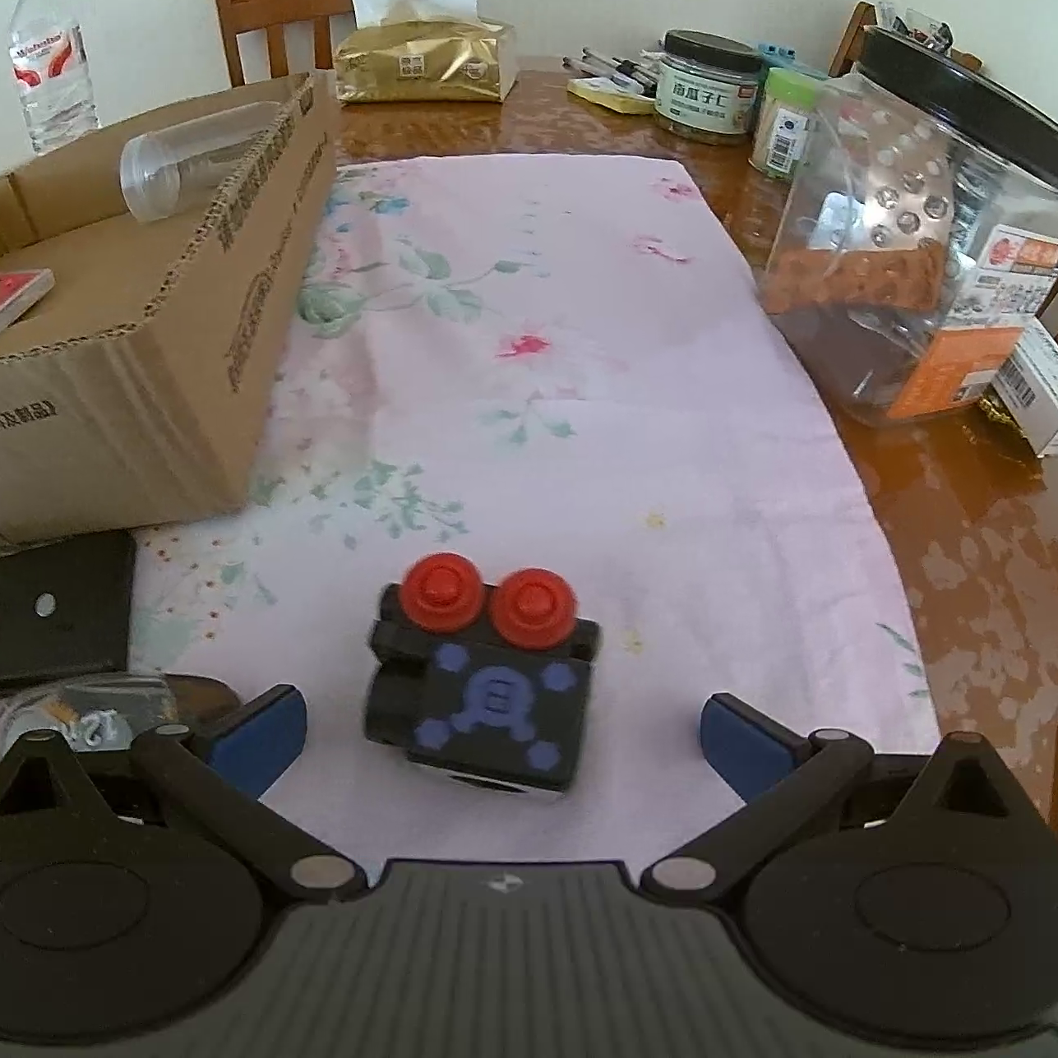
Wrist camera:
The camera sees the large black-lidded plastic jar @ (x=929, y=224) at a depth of 0.147 m.
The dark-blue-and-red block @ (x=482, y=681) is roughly 0.046 m across.
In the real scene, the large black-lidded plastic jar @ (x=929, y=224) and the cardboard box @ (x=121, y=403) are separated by 0.249 m, point to point.
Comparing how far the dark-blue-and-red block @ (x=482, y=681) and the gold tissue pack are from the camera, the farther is the gold tissue pack.
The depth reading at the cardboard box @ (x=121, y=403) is 0.126 m.
